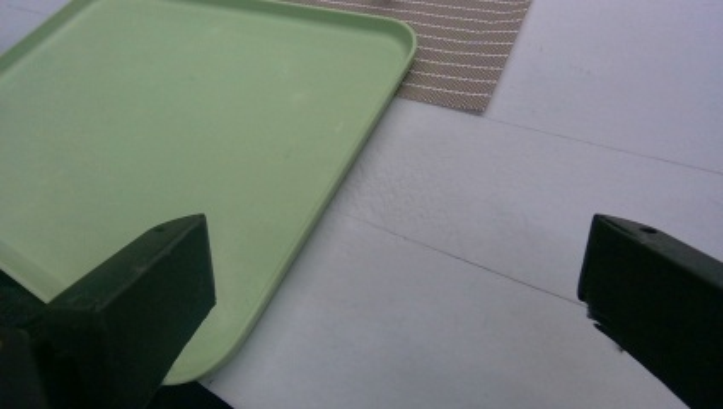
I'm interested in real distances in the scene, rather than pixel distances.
The segment joining the spot at (718, 183) and the spot at (33, 179) has a length of 42 centimetres.
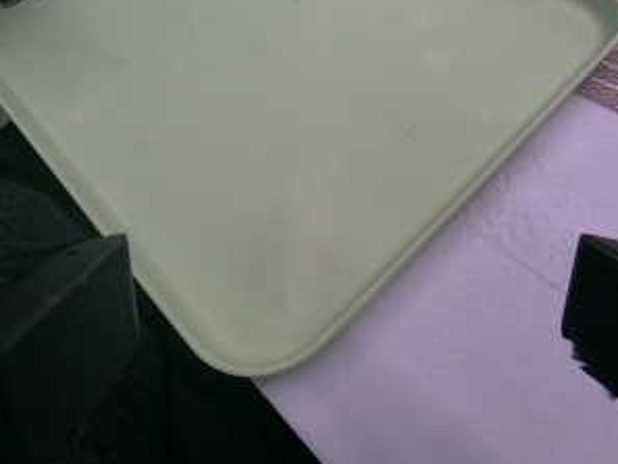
The segment joining the spot at (446, 157) and the spot at (3, 273) has a length of 22 centimetres.
